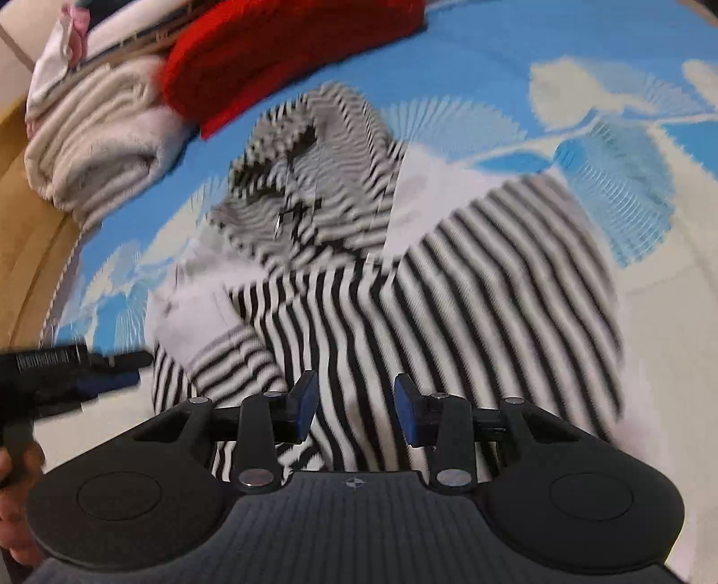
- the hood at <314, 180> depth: 34.8 cm
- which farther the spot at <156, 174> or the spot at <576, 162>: The spot at <156, 174>
